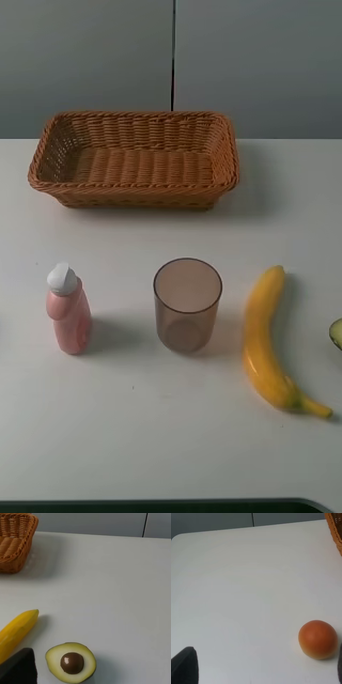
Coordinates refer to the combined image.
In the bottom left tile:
fingertips to the banana near [15, 632] under 200 mm? No.
